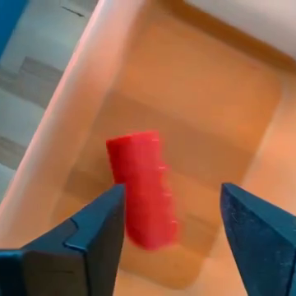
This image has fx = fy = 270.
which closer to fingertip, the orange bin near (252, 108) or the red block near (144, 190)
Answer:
the red block
